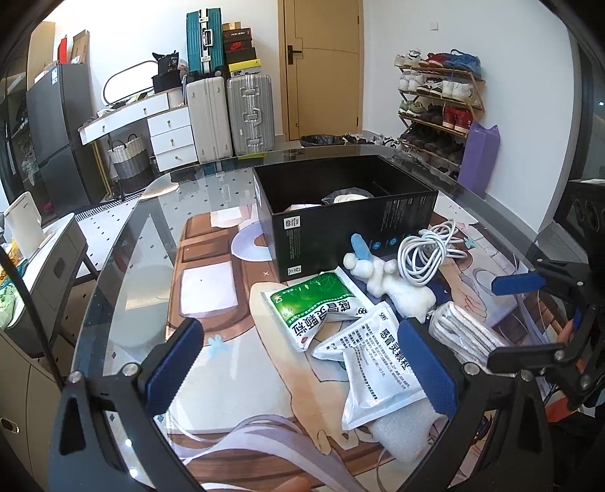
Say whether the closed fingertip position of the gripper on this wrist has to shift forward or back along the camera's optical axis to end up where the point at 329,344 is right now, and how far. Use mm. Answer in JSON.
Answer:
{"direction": "forward", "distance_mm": 26}

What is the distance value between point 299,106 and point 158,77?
4.686 feet

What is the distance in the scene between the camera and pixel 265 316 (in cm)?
18.9

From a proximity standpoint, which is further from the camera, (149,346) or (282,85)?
(282,85)

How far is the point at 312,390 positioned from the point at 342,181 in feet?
0.828

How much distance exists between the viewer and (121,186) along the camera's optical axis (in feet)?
4.913

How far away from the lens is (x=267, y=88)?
143.8cm

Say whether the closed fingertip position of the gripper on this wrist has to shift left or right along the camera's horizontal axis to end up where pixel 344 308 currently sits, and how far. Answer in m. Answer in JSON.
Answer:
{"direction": "right", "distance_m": 0.033}

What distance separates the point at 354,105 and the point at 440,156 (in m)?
1.394

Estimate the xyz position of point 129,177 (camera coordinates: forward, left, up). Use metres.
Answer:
(1.469, 1.432, 0.613)

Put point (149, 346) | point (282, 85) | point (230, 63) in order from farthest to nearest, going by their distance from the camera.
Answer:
point (282, 85), point (230, 63), point (149, 346)

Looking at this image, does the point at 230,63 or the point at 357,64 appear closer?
the point at 230,63

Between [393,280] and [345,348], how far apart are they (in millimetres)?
76

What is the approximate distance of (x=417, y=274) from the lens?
17.8 cm

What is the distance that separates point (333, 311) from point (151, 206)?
39.6 centimetres

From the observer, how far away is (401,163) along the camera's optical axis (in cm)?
54.8

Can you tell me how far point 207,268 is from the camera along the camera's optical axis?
234 mm

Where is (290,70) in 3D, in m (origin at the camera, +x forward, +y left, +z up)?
(1.774, 0.111, 1.768)

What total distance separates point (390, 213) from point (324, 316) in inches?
4.47

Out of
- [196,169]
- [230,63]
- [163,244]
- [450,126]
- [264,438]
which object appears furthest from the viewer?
[230,63]

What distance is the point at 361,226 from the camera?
205 millimetres

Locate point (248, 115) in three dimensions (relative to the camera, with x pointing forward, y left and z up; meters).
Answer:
(1.538, 0.404, 1.048)

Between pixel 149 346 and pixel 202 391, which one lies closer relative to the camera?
pixel 202 391

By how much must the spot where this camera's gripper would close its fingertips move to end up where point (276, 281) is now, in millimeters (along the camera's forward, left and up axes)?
(89, 24, 6)

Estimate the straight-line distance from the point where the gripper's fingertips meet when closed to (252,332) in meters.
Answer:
0.068

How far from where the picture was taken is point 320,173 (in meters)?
0.284

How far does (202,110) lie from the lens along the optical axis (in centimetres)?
139.6
